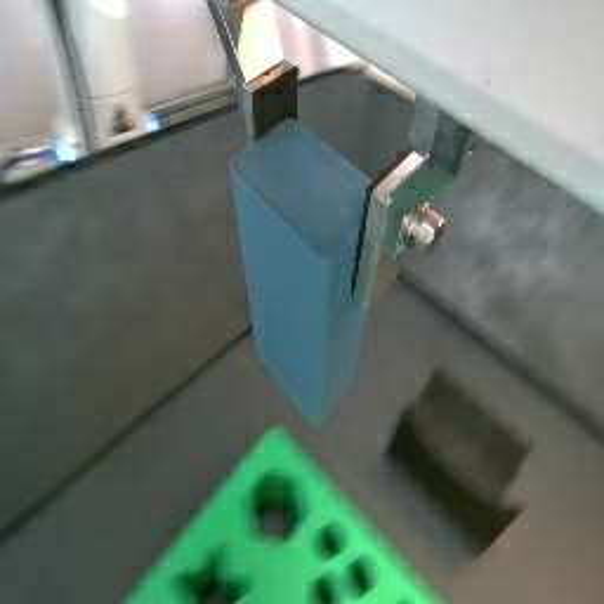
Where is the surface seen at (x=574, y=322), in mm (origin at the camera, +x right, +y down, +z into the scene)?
(377, 18, 492)

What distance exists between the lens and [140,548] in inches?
13.45

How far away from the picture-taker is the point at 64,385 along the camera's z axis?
1.203ft

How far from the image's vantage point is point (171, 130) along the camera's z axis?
45.0cm

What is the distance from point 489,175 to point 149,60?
0.783m

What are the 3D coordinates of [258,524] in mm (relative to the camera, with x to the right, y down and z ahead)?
(-36, 161, 358)

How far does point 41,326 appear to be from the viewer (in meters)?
0.356

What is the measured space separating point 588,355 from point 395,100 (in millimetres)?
413

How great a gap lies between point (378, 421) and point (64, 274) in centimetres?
36.6

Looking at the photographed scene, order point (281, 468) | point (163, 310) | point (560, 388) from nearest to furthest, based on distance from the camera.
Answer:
point (281, 468)
point (163, 310)
point (560, 388)

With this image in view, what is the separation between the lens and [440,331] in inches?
21.41

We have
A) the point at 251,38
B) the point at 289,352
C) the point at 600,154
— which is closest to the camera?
the point at 600,154

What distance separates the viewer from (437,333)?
1.777ft

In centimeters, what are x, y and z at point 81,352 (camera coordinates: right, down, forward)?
(-21.9, 3.7, 37.7)

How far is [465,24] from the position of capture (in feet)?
0.202

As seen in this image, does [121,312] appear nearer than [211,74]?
Yes

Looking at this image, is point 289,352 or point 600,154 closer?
point 600,154

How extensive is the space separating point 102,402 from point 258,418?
0.550ft

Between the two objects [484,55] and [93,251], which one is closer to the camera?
[484,55]

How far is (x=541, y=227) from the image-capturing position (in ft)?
1.718

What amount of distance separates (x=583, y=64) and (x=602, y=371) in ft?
1.837

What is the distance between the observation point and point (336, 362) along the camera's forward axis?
6.51 inches
